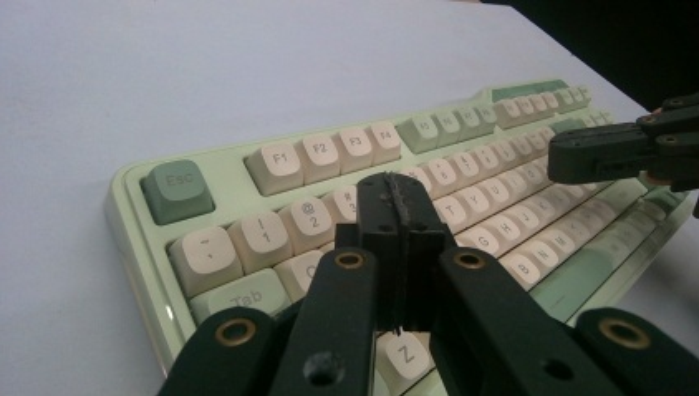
Checking: how far is the Esc key at (176, 189) from my camera right now?
Answer:
0.117 metres
what's the real distance the Esc key at (176, 189) to the point at (393, 360)
Answer:
0.089 metres
Length of the straight line joining the point at (72, 277) and the point at (363, 310)?
Answer:
0.122 metres
Out of the point at (363, 310) and the point at (393, 360), which one is the farther away?
Answer:
the point at (393, 360)
Is the point at (47, 184) in excess of 0.08 metres from the lens?
Answer:
yes
distance from camera to the point at (588, 78)?
Answer:
0.461 metres
Let me know the depth of the point at (226, 193).
Answer:
0.134 metres
